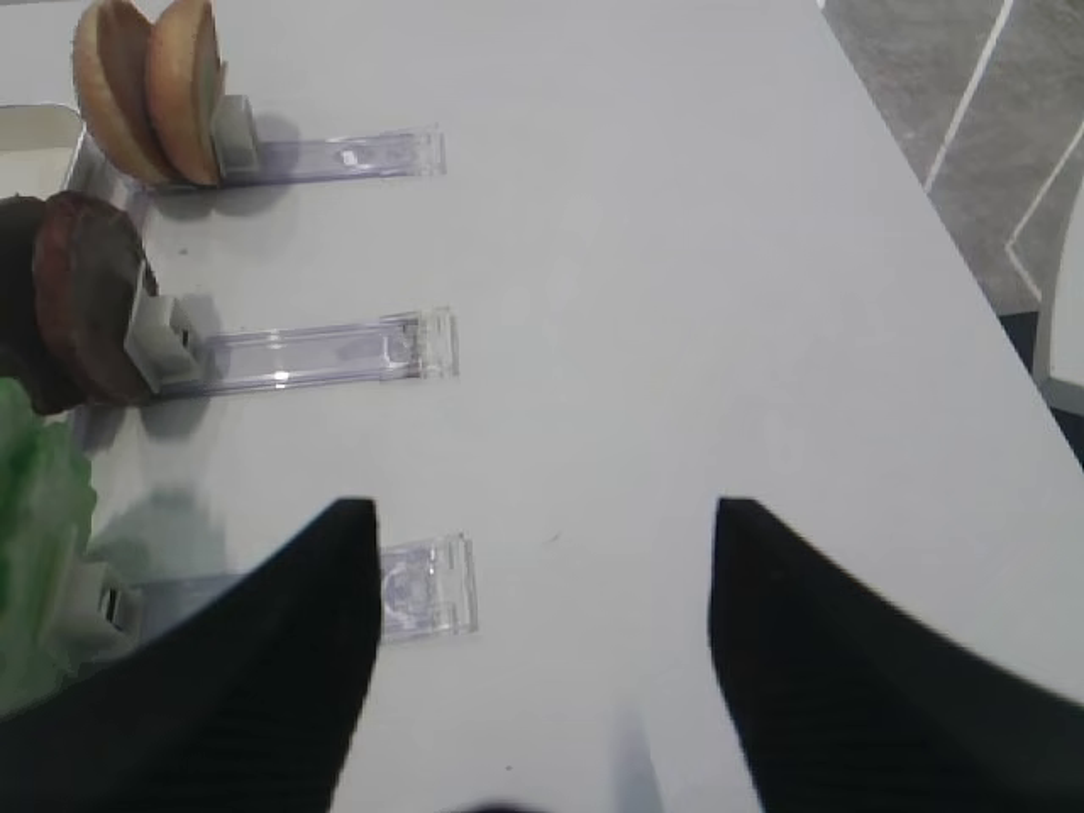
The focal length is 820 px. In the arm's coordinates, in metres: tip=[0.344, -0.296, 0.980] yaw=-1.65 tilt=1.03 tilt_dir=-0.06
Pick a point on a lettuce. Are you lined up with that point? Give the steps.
Lettuce: pixel (34, 542)
Spot straight below the gripper: (553, 802)
Error right in the image ≈ -0.144 m
Error up in the image ≈ 0.051 m
Image right, in the arm's axes = (cos(yaw), sin(yaw)) = (cos(-1.65), sin(-1.65)) = (-0.079, -0.997)
Image up, in the arm's axes = (-sin(yaw), cos(yaw)) = (0.997, -0.079)
Move = error right × image right + error up × image up = -0.144 × (-0.079, -0.997) + 0.051 × (0.997, -0.079) = (0.062, 0.140) m
Goal = tip + move = (0.344, -0.296) + (0.062, 0.140) = (0.406, -0.156) m
Distance to move = √(0.062² + 0.140²) = 0.153 m
Lined up (within 0.02 m)? 0.153 ≥ 0.02, so no
